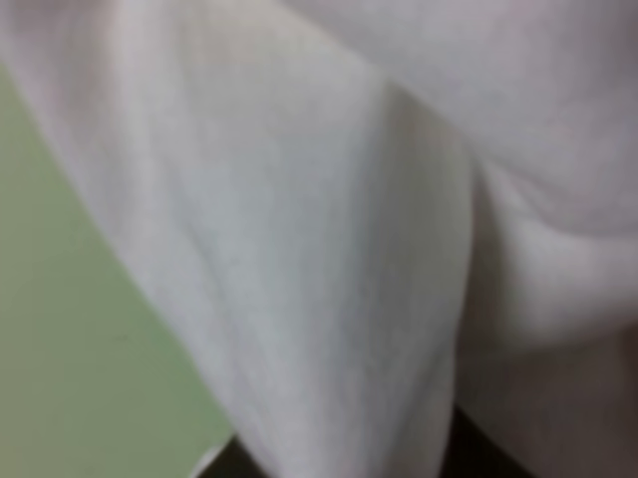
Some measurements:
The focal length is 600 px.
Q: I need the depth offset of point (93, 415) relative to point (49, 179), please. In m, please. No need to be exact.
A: 0.03 m.
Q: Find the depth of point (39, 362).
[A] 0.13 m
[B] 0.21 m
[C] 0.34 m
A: B
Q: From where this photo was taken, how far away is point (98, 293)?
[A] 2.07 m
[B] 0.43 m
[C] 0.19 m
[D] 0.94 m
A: C
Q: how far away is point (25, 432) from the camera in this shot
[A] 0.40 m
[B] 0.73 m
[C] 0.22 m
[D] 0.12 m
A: C
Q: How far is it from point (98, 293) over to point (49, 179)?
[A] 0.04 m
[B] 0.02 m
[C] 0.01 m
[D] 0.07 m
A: A
